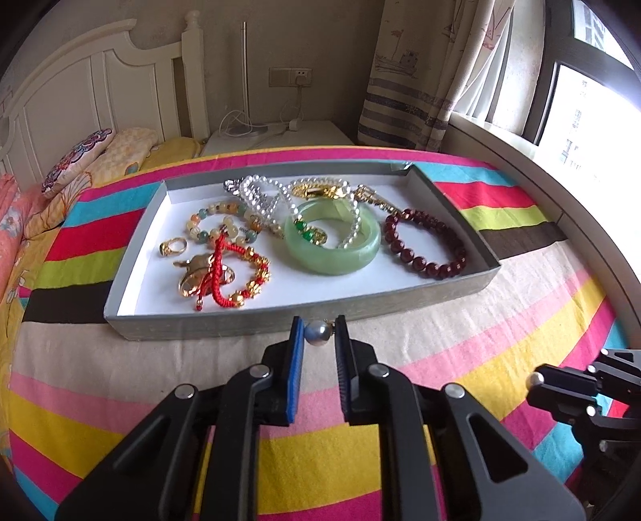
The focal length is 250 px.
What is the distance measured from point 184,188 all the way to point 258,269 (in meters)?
0.142

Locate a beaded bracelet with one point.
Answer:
(424, 245)

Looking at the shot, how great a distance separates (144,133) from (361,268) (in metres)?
1.020

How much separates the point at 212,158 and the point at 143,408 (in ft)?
1.086

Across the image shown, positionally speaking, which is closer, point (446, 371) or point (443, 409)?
point (443, 409)

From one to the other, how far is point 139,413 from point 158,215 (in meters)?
0.179

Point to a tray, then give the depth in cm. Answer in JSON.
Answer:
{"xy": [280, 320], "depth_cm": 13.7}

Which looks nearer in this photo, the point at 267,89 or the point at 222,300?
the point at 222,300

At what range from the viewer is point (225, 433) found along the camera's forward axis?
0.050 metres

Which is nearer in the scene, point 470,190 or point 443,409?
point 443,409

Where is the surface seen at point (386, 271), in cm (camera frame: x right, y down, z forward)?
(5.2, 0.6, 18.8)

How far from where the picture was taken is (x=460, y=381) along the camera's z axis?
0.130 metres

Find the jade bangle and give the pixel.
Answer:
(332,245)

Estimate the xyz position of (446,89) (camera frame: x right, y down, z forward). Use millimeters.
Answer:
(311, -426, 433)

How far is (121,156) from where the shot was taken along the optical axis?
1.865 feet

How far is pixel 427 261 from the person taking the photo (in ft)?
0.650

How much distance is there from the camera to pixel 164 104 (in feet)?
2.257

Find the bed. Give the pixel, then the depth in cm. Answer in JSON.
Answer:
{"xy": [401, 361], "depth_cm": 14.1}

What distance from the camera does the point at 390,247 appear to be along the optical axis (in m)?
0.201

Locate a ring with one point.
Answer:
(173, 245)

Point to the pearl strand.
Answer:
[263, 196]

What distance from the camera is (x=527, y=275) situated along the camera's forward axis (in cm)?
19.9

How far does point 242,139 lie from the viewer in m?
0.752
